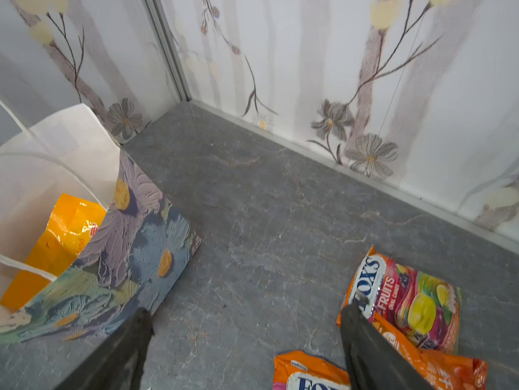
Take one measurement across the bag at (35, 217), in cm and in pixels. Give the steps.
True size ≈ 22.3 cm
Endpoints: (1, 147), (93, 335)
Apparent size = √((93 - 1)² + (335 - 147)²) = 209 px
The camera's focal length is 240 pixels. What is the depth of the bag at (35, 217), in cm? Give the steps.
Distance from the camera = focal length · true size / apparent size = 240 · 22.3 / 209 = 25.6 cm
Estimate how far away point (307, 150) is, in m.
0.592
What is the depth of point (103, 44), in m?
0.587
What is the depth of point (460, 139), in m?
0.379
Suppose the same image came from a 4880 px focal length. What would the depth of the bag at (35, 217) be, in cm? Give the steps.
Distance from the camera = focal length · true size / apparent size = 4880 · 22.3 / 209 = 520.7 cm
